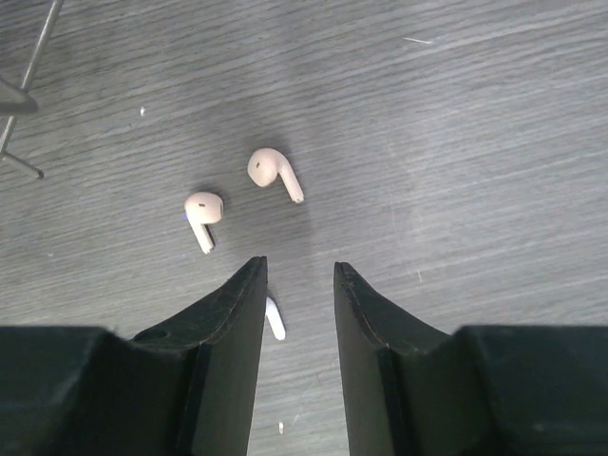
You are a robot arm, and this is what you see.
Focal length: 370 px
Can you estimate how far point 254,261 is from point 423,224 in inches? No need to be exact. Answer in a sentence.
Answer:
That's roughly 4 inches.
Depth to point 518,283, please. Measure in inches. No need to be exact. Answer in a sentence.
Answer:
It's about 8 inches away.
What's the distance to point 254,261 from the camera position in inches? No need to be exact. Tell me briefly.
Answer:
Roughly 6 inches from the viewpoint.
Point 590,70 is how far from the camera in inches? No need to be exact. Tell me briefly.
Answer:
Roughly 7 inches.
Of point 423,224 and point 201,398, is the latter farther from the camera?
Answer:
nope
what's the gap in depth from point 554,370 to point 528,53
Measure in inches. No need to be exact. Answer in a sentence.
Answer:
The gap is 5 inches.
